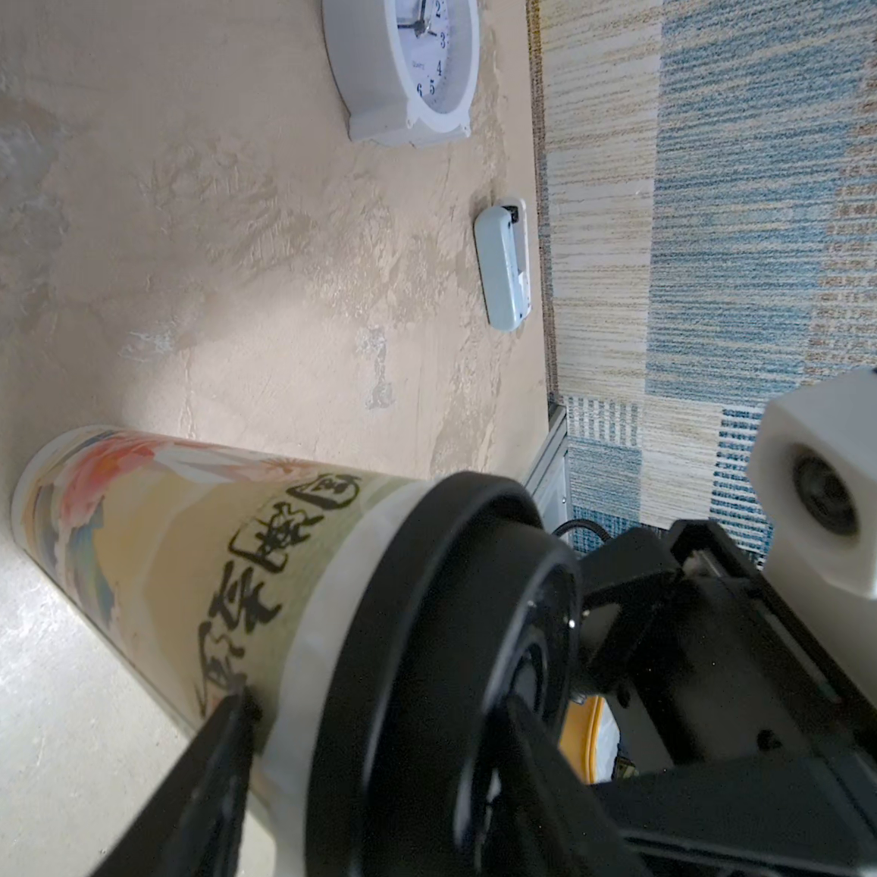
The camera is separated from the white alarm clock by 27.2 cm.
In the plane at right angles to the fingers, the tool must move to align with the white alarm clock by 1.5 cm right and 14.2 cm up.
